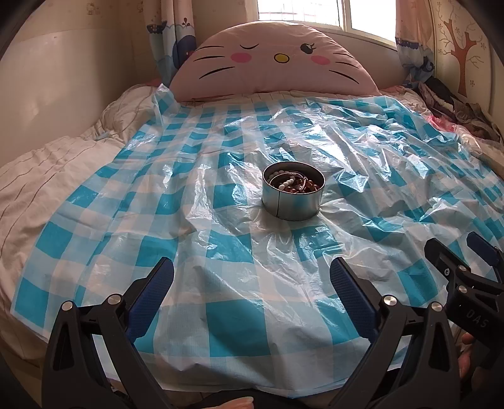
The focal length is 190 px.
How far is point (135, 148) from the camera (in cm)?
47.2
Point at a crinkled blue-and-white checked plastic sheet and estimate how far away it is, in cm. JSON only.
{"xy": [220, 251], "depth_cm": 22.4}
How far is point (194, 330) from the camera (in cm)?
15.0
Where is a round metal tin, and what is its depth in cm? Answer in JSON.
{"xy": [293, 195], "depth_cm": 26.1}
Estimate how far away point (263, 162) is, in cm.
39.2
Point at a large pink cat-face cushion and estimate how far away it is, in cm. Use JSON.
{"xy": [274, 65], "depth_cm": 75.4}
